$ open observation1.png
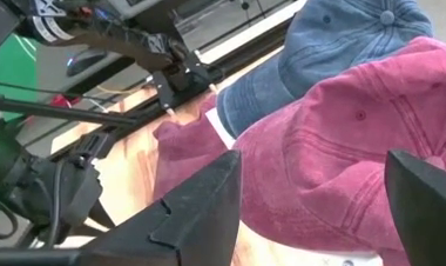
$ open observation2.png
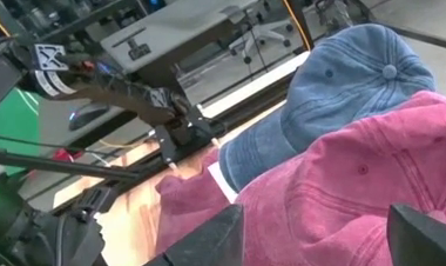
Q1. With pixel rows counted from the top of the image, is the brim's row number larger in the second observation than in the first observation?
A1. Yes

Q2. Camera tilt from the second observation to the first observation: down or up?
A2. Down

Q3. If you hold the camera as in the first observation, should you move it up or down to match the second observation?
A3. Up

